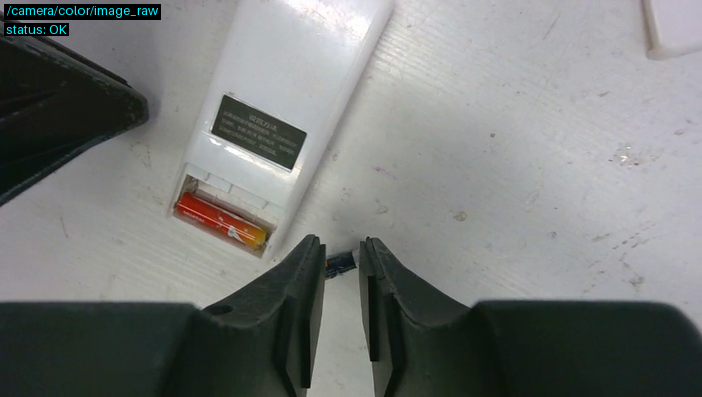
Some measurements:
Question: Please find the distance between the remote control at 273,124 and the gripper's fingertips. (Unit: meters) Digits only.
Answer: 0.055

